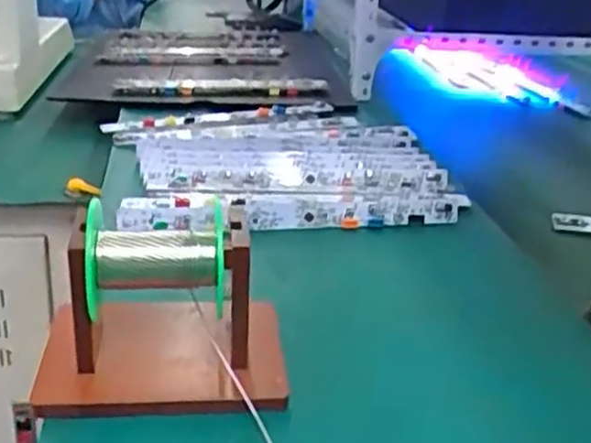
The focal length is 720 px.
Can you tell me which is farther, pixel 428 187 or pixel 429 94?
pixel 429 94

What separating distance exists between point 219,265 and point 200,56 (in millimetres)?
800

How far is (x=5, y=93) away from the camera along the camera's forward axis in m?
0.932

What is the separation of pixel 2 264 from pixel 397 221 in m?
0.439

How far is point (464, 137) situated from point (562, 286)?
529 mm

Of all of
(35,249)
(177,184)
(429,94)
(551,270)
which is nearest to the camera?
(551,270)

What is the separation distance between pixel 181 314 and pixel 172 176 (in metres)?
0.249

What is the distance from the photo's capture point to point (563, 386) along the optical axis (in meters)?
0.436

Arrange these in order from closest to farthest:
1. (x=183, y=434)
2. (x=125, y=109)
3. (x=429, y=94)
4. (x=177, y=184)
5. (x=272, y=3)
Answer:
(x=183, y=434)
(x=177, y=184)
(x=125, y=109)
(x=429, y=94)
(x=272, y=3)

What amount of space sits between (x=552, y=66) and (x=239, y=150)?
0.552 meters

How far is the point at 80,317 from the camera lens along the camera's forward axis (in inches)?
15.24

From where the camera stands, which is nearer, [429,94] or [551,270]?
[551,270]

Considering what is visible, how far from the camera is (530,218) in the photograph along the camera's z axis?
0.666 m

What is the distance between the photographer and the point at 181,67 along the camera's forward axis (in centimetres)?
111.4

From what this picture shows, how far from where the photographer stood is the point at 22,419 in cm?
86.8

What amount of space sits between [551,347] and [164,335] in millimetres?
250

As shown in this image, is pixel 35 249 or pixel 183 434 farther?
pixel 35 249

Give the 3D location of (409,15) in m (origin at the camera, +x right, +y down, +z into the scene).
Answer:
(0.183, -0.334, 1.176)

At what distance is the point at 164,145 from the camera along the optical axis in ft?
2.428

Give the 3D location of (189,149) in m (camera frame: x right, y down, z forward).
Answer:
(-0.107, -0.073, 0.726)

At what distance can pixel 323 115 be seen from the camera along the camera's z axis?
2.868ft

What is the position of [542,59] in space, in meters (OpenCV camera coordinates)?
(0.345, -0.226, 1.025)

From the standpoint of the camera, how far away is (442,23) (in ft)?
2.898
